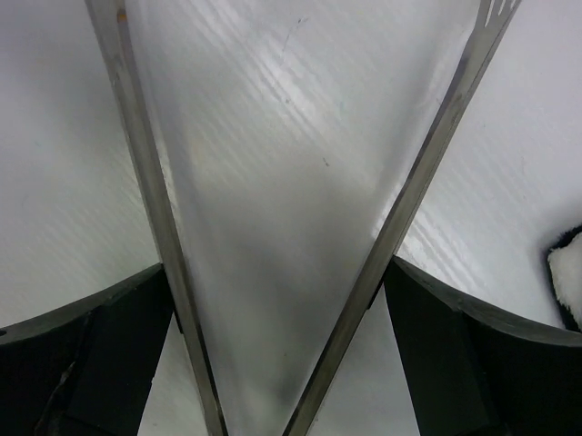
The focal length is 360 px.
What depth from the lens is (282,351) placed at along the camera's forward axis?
15.3cm

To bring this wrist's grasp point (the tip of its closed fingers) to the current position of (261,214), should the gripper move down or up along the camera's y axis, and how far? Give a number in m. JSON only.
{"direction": "up", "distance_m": 0.022}

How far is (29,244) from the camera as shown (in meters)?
0.146

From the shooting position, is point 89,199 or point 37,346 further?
point 89,199

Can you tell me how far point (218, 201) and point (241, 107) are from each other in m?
0.037

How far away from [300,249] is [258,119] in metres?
0.054

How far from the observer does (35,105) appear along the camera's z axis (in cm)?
13.7

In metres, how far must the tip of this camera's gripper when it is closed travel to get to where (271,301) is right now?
0.015

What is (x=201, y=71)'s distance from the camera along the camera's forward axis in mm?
136

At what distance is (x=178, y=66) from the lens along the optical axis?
0.136 m

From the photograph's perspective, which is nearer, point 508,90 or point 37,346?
point 37,346

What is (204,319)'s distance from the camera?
0.495ft

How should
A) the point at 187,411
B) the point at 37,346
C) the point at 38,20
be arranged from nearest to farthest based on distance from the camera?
1. the point at 37,346
2. the point at 38,20
3. the point at 187,411

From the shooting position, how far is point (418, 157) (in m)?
0.141

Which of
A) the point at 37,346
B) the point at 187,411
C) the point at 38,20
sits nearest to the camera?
the point at 37,346

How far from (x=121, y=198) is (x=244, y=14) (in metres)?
0.085

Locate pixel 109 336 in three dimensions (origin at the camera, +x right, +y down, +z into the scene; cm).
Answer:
(-4.9, 3.1, 9.5)

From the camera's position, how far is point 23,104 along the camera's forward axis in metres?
0.137

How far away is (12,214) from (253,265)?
0.326 feet

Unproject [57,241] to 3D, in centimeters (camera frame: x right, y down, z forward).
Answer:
(-9.6, 0.8, 14.5)

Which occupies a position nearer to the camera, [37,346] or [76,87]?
[37,346]

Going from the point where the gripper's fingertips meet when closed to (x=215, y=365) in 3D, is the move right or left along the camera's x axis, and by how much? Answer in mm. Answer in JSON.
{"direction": "left", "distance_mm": 28}

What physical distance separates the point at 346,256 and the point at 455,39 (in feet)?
0.305

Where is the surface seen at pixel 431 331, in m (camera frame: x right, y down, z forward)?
(0.039, 0.032, 0.101)

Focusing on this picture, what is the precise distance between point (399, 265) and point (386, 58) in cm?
7.8

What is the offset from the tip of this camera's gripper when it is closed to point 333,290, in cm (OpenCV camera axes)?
(2.2, 1.0, 0.0)

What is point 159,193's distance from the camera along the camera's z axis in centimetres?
14.3
